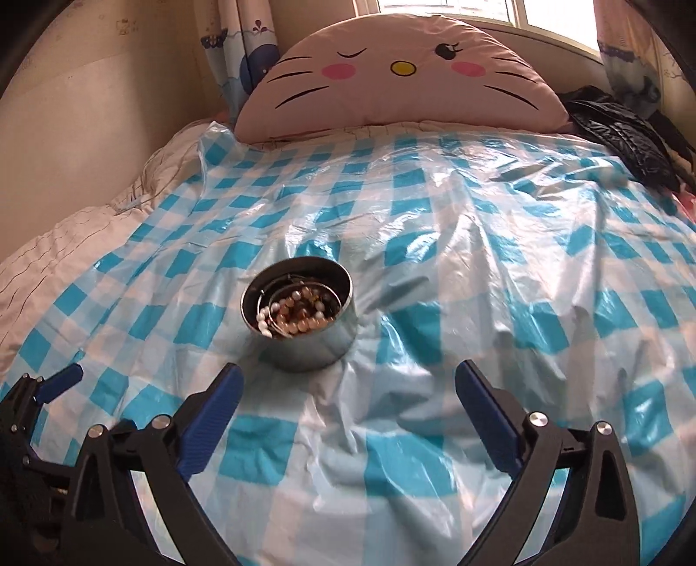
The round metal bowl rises 3.0 cm from the bed.
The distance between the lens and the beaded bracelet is 23.2 cm.
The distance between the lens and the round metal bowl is 20.3 cm.
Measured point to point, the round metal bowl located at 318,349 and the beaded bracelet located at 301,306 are 4.6 cm apart.
